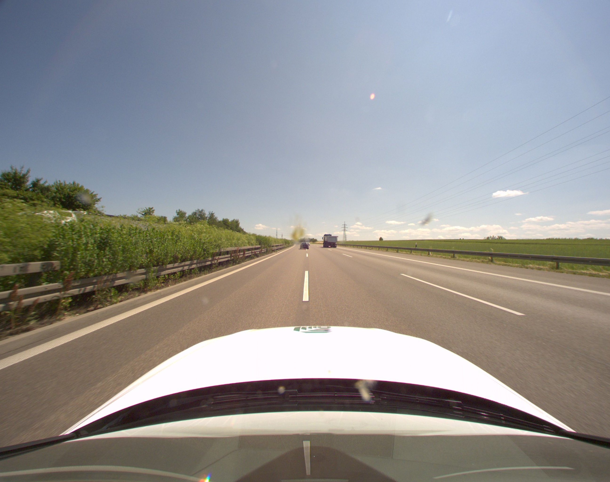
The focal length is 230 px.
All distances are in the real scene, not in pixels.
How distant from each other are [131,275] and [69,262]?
5.41ft

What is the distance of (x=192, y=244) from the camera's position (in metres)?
9.66

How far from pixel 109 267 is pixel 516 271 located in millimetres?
15845

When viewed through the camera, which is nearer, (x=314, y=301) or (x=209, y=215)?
(x=314, y=301)

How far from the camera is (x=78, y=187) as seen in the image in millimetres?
31081

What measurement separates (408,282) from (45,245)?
9.80 meters

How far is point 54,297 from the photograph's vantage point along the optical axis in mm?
4354

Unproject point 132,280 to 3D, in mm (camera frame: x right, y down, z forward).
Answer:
(-4933, 1127, 6356)

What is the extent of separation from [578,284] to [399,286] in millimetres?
6064

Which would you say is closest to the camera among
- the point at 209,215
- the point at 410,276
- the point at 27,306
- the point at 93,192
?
the point at 27,306

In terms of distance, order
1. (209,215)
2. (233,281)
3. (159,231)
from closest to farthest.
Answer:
(159,231) → (233,281) → (209,215)

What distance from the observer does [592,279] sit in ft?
28.7

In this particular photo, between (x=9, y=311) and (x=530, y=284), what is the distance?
528 inches

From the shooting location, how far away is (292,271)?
12.3 meters

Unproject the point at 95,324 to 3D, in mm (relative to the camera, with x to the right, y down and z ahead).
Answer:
(-4201, 1645, 4481)

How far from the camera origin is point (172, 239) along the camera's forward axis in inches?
332

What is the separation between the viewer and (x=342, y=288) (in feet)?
24.7

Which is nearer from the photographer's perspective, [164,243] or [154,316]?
[154,316]

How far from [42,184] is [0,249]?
117 ft

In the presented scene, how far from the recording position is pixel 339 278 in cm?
950

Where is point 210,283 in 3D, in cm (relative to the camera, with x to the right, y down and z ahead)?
(-380, 168, 875)

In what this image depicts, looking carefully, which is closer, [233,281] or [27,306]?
[27,306]

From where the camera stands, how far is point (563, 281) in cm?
840
